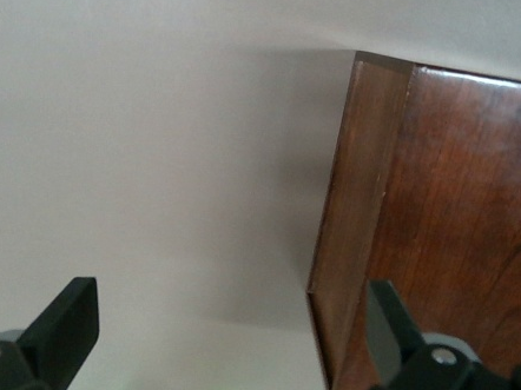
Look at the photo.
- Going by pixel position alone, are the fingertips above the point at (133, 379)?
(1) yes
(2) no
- 1
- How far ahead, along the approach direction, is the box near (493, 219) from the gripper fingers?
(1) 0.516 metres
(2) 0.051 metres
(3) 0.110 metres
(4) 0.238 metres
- 4
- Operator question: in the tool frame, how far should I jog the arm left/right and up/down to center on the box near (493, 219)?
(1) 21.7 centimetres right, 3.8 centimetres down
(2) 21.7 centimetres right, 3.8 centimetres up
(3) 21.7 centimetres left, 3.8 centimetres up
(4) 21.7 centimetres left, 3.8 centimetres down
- 1
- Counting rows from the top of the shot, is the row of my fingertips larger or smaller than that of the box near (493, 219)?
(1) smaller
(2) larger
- 2
